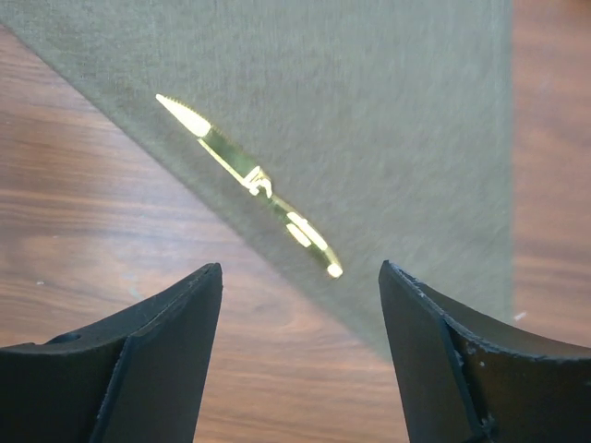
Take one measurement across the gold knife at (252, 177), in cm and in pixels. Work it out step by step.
Real span ~ 20.2 cm
Endpoints: (176, 100), (341, 267)
Span in the image = sqrt((341 - 176)**2 + (267 - 100)**2) = 235 px
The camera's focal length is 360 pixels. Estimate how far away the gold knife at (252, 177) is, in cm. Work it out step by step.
Distance = focal length * real span / span in the image = 360 * 20.2 / 235 = 30.9 cm
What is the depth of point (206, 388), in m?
0.343
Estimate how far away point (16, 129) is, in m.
0.311
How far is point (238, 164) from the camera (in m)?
0.313
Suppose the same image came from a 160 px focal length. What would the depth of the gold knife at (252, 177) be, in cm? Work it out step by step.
Distance = focal length * real span / span in the image = 160 * 20.2 / 235 = 13.8 cm
